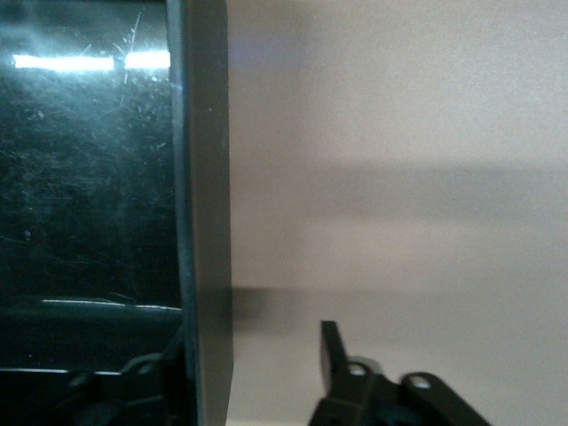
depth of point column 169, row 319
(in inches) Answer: I'd estimate 7.8 inches.
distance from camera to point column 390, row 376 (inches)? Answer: It's about 8.8 inches away.
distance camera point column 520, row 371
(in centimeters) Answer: It's about 22.2 centimeters away.
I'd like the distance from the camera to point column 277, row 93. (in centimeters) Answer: Looks like 18.1 centimeters.
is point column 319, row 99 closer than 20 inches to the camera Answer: Yes.
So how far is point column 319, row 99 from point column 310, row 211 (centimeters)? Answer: Around 6.1 centimeters, point to point.
